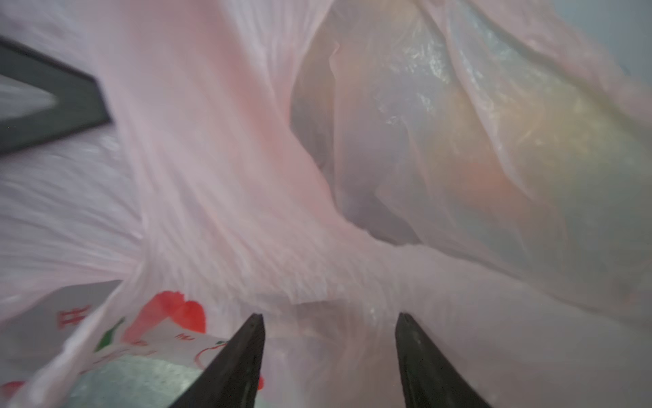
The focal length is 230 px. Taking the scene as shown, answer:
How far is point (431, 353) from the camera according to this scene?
0.070 metres

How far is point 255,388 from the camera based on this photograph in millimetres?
88

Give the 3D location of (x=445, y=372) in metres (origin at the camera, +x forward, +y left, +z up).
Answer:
(0.063, -0.032, -0.045)

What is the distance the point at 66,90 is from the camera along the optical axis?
74mm

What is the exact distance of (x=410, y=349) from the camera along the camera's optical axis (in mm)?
76

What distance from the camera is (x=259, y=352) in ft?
0.278

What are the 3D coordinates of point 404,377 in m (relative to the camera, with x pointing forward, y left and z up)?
(0.082, -0.027, -0.061)

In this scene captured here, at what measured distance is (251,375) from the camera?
3.14 inches

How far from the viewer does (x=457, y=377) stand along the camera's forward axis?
60 mm

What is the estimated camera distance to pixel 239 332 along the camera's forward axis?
77mm

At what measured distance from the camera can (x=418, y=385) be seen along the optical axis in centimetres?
7.3
